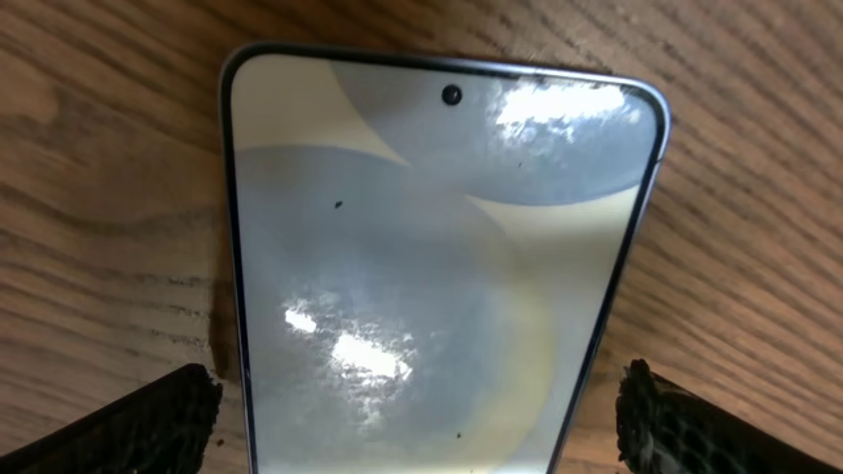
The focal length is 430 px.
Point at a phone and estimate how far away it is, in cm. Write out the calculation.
Location: (440, 178)
Endpoints: (233, 258), (625, 258)
Apparent span = 625 - 233 = 392 px
Physical span ≈ 7.4 cm
Distance = focal length × physical span / apparent span = 430 × 7.4 / 392 = 8.1 cm
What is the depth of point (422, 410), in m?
0.096
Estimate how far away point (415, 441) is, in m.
0.101
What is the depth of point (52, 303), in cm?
9.2
